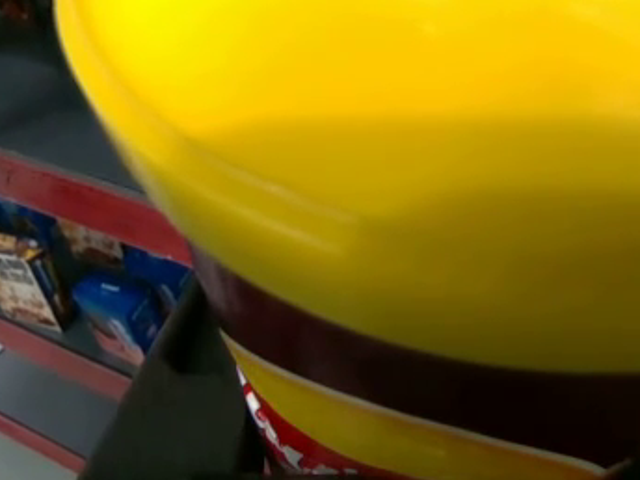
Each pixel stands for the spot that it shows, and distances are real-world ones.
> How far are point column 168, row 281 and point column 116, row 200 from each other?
The 3D distance between point column 168, row 281 and point column 116, row 200 comes to 28.7 centimetres.
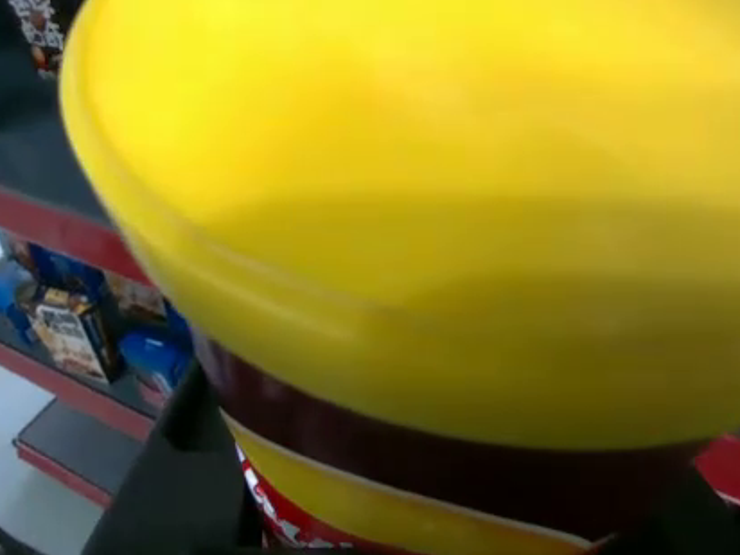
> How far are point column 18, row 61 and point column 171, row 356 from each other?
The 3D distance between point column 18, row 61 and point column 171, row 356 comes to 43.0 centimetres.
